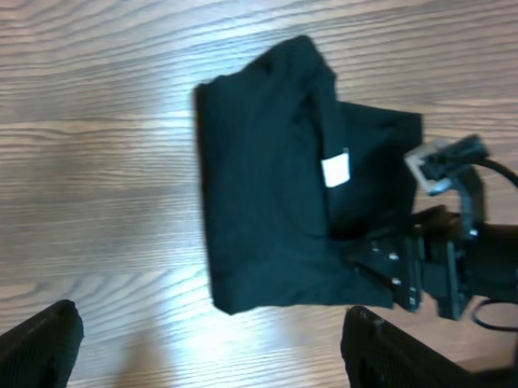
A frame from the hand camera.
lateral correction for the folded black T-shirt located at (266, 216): right
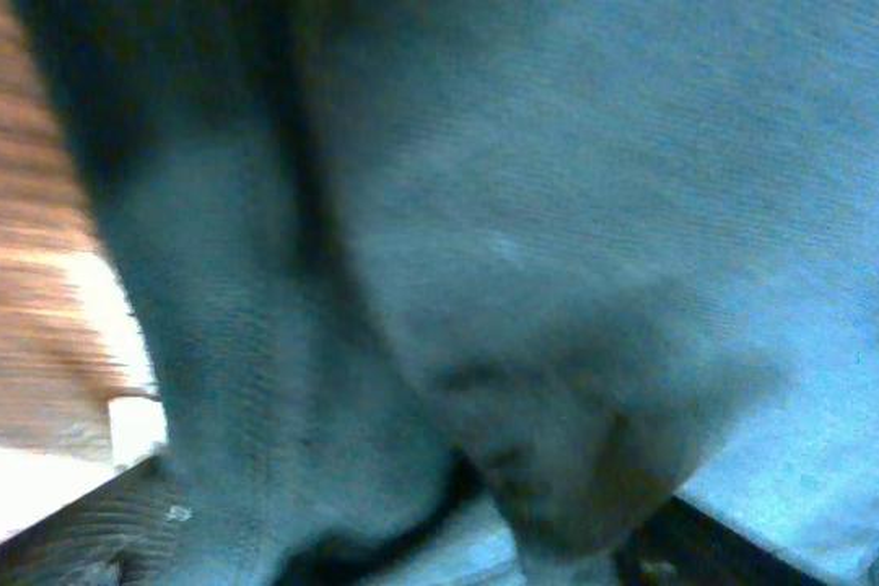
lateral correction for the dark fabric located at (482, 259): right
